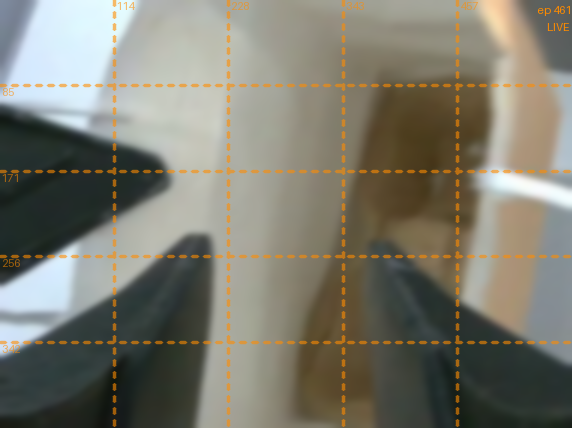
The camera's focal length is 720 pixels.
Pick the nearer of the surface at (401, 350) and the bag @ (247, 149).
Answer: the surface at (401, 350)
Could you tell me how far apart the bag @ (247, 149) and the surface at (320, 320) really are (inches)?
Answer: approximately 6.3 in
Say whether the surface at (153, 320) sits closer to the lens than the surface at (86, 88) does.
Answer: yes
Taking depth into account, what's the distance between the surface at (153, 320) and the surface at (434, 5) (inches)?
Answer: approximately 8.6 in
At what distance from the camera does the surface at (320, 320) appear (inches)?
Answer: approximately 17.4 in
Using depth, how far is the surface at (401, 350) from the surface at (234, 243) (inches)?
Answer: approximately 9.0 in
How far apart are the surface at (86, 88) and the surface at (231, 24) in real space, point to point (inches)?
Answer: approximately 20.4 in
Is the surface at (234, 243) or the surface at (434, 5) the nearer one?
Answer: the surface at (434, 5)
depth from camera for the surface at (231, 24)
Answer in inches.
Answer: approximately 11.4 in
